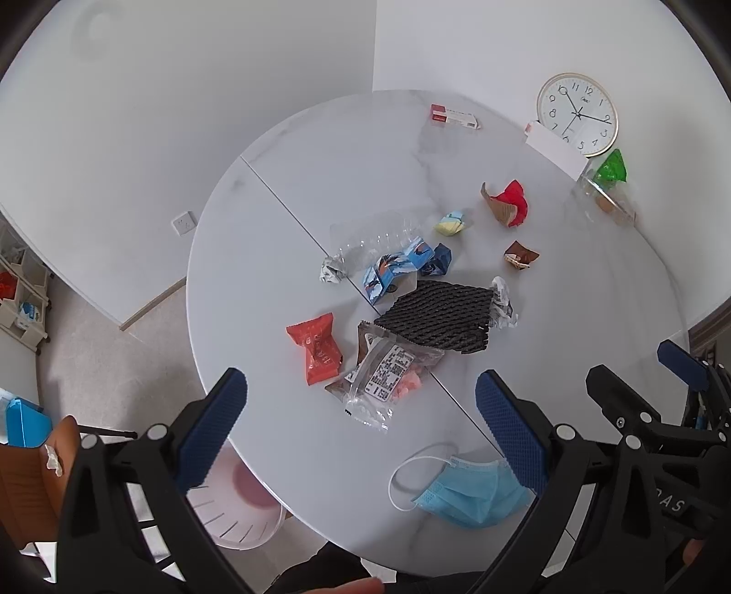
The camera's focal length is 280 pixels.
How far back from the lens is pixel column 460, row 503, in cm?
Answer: 21.5 centimetres
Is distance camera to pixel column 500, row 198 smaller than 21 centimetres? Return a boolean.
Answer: false
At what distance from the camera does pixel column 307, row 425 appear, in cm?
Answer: 28.7 centimetres
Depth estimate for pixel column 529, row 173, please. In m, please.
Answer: 0.551 metres
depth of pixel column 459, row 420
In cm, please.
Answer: 29.1 centimetres
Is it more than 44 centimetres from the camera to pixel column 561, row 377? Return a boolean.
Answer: false
